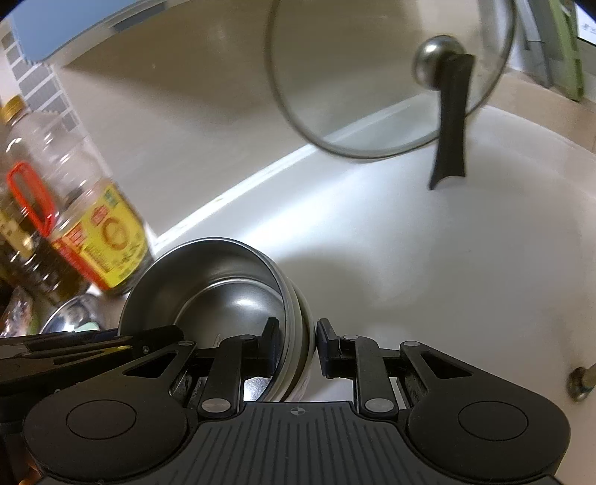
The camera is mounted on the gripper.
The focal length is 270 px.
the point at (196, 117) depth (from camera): 9.0 inches.
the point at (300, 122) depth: 11.5 inches.
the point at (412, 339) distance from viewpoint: 7.7 inches.
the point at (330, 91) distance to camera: 11.3 inches.
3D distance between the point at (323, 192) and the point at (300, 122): 3.6 inches.
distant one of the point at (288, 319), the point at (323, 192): The point at (323, 192).
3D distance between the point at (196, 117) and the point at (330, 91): 6.3 inches.
